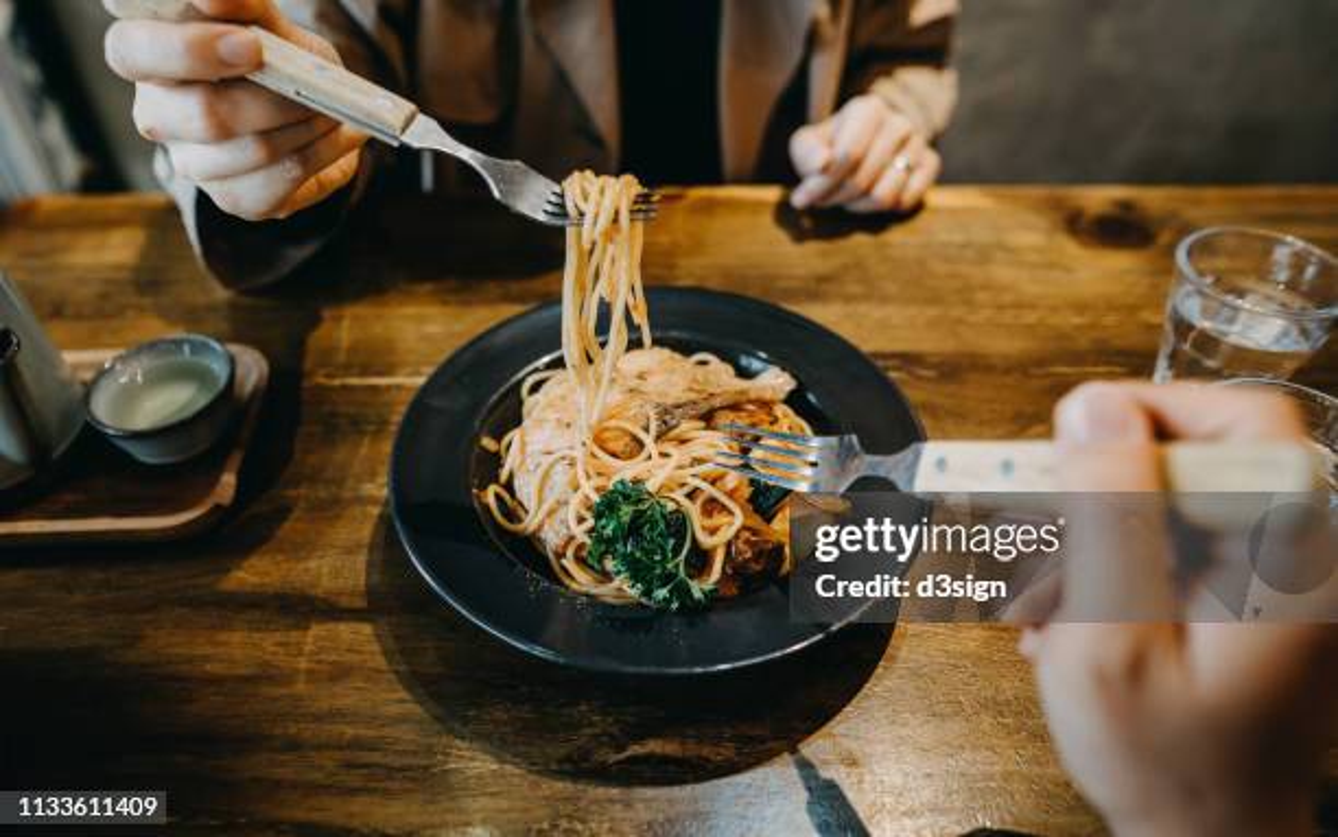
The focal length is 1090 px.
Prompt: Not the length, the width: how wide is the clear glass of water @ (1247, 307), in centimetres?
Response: Roughly 8.2 centimetres.

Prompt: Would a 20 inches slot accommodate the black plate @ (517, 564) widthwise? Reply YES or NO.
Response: YES

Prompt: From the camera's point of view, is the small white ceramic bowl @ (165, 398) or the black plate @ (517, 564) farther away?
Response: The small white ceramic bowl is farther.

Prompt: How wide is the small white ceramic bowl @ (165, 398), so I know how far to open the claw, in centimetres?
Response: About 7.1 centimetres across.

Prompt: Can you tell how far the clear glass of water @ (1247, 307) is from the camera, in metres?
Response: Roughly 0.524 metres from the viewpoint.

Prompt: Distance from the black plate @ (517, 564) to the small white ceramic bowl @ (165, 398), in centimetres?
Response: 20.0 centimetres

